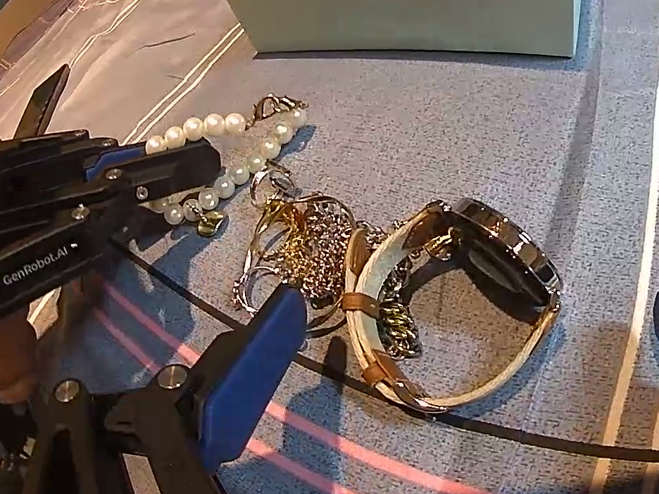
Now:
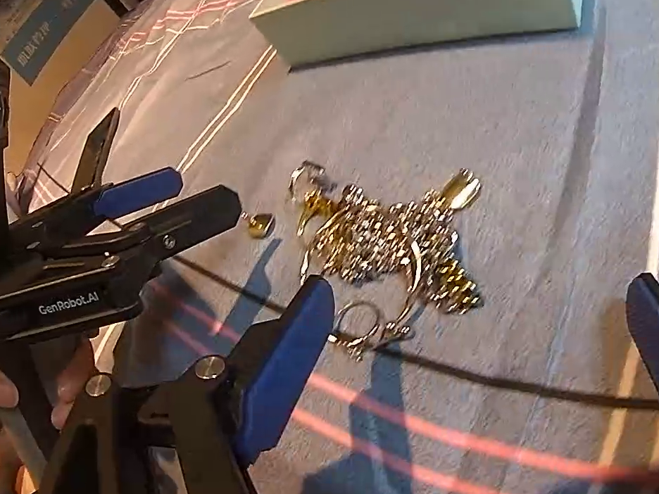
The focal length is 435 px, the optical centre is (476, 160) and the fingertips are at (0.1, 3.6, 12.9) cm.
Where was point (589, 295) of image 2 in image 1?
[573, 339]
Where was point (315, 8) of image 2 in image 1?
out of view
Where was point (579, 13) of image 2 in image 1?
[574, 44]
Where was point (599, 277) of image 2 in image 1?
[584, 322]
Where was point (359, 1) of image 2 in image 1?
out of view
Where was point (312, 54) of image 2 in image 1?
[283, 42]
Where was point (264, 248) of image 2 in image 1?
[214, 250]
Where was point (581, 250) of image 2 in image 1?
[566, 292]
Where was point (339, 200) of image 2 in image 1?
[304, 209]
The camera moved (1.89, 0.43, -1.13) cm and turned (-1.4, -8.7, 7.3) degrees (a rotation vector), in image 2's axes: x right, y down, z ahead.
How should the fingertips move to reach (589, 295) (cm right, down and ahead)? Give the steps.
In image 1: (573, 339)
Lens distortion: large, but it mostly cancels out here
Without the rotation = (573, 339) rotated by (1.4, 8.7, -7.3) degrees = (667, 317)
Parallax in x = 667 - 589 = 78 px
Pixels from centre = 667 - 476 = 191 px
Depth = (focal length × move right - pixels from centre × move ahead) / parallax = (435 × 1.89 - 191 × (-1.13)) / 78 = (822.15 - (-215.83)) / 78 = 1037.98 / 78 = 13.3 cm
Right of the camera ≈ 3.7 cm
Down from the camera ≈ 4.4 cm
From the fingertips = (right, down, depth) - fingertips = (3.7, 4.4, 13.3) - (0.1, 3.6, 12.9) = (3.6, 0.8, 0.4) cm
Between the fingers? maybe
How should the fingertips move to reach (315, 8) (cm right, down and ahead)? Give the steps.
In image 1: out of view, so can't triangulate
Depth by eye ≈ 22.7 cm
Right of the camera ≈ -9.3 cm
Down from the camera ≈ -8.8 cm
From the fingertips = (right, down, depth) - fingertips = (-9.3, -8.8, 22.7) - (0.1, 3.6, 12.9) = (-9.4, -12.4, 9.8) cm
Between the fingers? no
